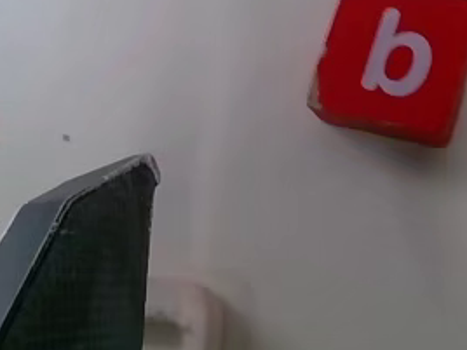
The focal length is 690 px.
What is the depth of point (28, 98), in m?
0.175
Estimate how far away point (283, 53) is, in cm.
15.9
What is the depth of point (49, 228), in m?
0.074
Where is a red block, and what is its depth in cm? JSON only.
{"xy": [394, 67], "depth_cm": 13.4}
